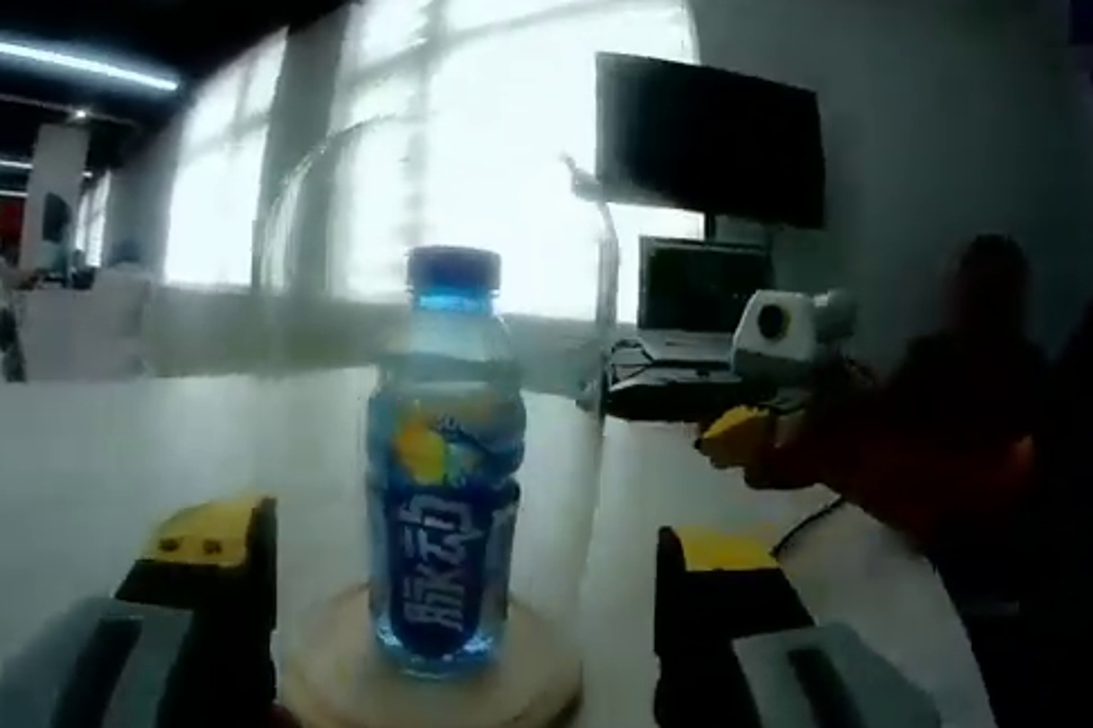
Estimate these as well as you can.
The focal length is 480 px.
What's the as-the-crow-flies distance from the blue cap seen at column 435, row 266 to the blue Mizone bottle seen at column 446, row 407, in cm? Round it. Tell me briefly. approx 6 cm
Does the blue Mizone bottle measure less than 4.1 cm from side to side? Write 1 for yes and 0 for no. 0
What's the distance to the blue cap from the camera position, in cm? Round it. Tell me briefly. 19 cm.
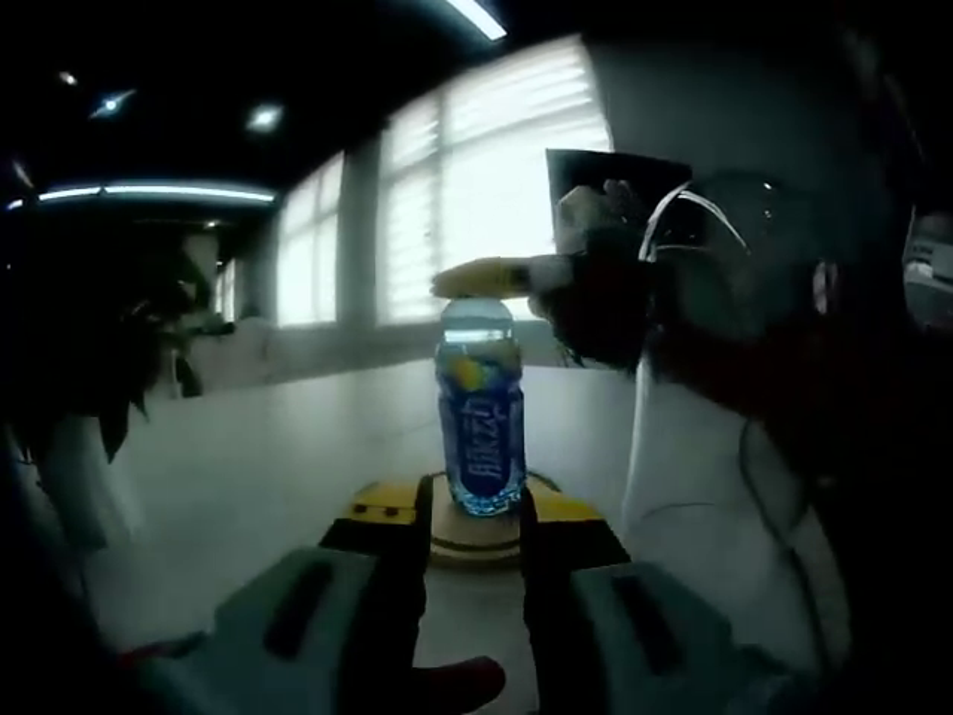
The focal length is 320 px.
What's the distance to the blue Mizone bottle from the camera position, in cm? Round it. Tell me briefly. 23 cm.
